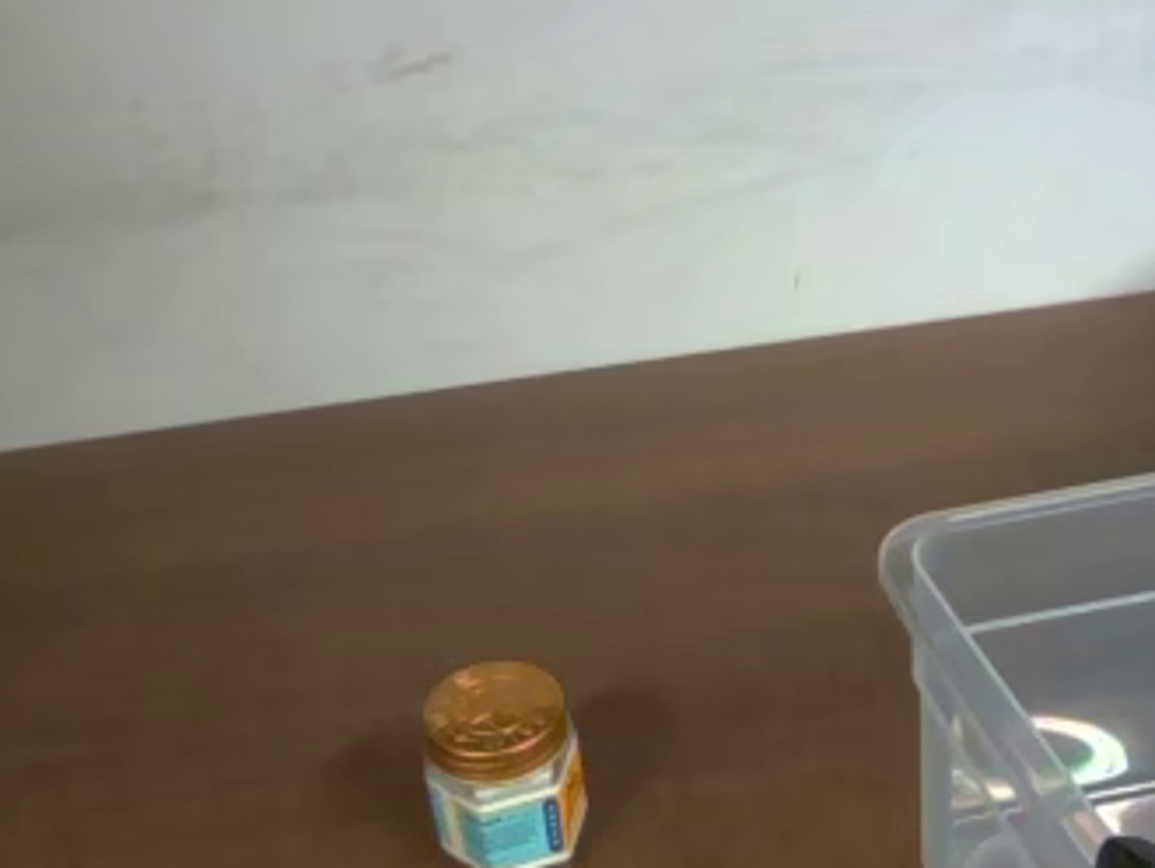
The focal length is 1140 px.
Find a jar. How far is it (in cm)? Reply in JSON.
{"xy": [509, 799], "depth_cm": 30.7}
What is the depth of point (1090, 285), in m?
0.63
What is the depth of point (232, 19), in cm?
55.4
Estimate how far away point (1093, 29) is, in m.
0.57
